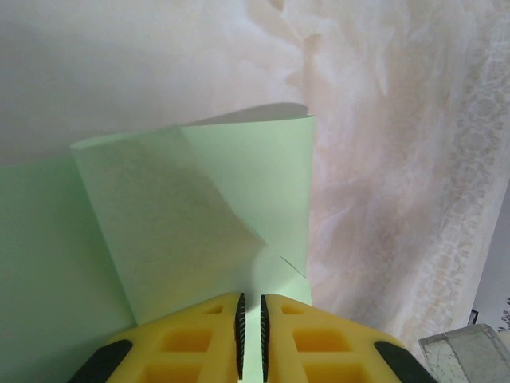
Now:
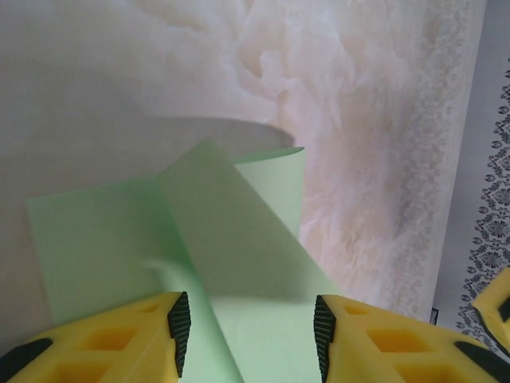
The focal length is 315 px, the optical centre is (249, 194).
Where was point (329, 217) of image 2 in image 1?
[365, 206]
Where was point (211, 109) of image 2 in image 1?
[205, 47]
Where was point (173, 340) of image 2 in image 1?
on the gripper
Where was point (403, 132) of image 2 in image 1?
[461, 107]
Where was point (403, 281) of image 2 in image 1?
[444, 281]
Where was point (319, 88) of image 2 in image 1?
[362, 37]
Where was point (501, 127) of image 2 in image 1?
out of view
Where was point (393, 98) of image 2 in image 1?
[453, 63]
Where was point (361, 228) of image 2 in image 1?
[402, 221]
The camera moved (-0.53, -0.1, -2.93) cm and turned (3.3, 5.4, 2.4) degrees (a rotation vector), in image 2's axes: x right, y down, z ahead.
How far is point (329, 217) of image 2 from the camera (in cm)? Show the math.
Same point in image 1: (365, 206)
Lens distortion: small
With the camera's turn undone = (365, 206) rotated by (-3.3, -5.4, -2.4) degrees = (333, 219)
Parallax in x = 333 − 329 = 4 px, too small to triangulate
Estimated depth ≈ 17.4 cm
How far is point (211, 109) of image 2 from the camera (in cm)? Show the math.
Same point in image 1: (205, 47)
Lens distortion: small
With the camera's turn undone = (205, 47) rotated by (-3.3, -5.4, -2.4) degrees = (170, 69)
Parallax in x = 170 − 211 = -41 px
Pixels from centre = 170 − 249 = -79 px
Depth = (focal length × move right − pixels from centre × move ahead) / parallax = (315 × (-0.53) − (-79) × (-2.93)) / (-41) = (-166.95 − 231.47) / (-41) = -398.42 / (-41) = 9.7 cm
